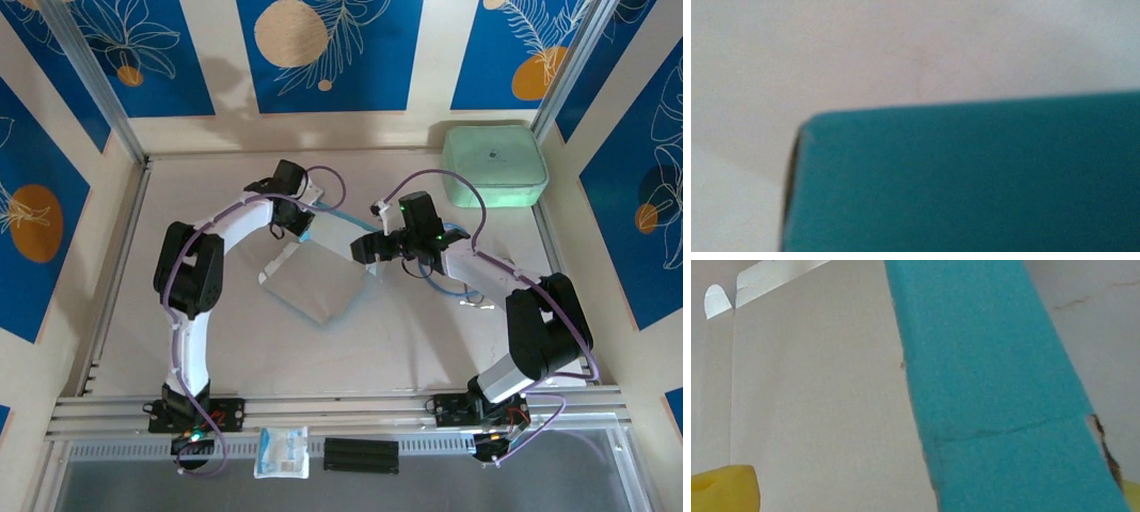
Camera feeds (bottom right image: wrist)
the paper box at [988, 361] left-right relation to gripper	Right
